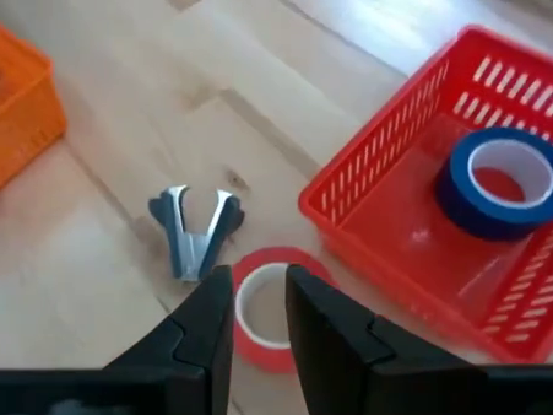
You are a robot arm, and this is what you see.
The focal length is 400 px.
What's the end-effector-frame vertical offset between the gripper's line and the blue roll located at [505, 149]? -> Up by 1.4 centimeters.
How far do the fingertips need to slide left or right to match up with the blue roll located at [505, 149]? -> Right by 14.4 centimeters.
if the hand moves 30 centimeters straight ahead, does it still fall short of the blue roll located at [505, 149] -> No.
